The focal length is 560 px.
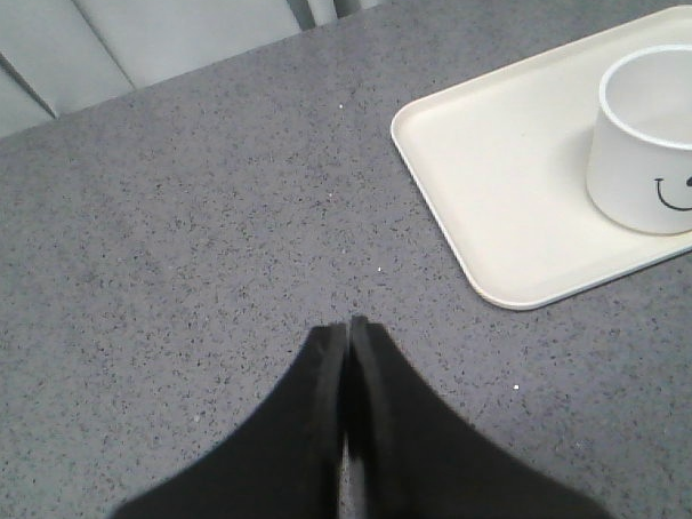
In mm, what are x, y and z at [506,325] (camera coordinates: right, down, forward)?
(104, 42, 366)

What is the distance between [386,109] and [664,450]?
1.113ft

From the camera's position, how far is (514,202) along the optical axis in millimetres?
417

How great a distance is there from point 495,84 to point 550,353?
253 mm

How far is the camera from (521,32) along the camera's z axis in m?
0.53

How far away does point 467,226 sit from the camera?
41.3 cm

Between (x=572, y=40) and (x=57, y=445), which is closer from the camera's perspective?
(x=57, y=445)

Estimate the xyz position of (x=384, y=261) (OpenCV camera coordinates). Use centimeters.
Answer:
(2.8, 0.1, 41.4)

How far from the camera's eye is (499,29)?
54.1 cm

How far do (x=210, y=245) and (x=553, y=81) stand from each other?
1.058 ft

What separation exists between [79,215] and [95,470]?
0.24 m

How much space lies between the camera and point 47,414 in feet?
1.30

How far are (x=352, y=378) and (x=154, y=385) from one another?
0.32 m

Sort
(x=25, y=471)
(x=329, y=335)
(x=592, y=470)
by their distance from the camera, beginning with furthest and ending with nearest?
(x=25, y=471), (x=592, y=470), (x=329, y=335)

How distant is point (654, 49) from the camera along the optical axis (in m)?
0.35

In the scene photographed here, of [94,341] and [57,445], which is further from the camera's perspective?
[94,341]

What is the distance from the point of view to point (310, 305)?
40.4 cm

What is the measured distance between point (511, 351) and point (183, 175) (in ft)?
1.06

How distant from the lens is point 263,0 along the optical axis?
0.57 meters

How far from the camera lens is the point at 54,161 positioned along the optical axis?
1.822ft

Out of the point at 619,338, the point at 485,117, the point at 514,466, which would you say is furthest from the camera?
the point at 485,117

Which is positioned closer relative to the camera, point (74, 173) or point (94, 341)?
point (94, 341)

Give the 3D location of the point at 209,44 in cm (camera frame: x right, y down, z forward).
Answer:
(-14.5, -22.9, 58.8)
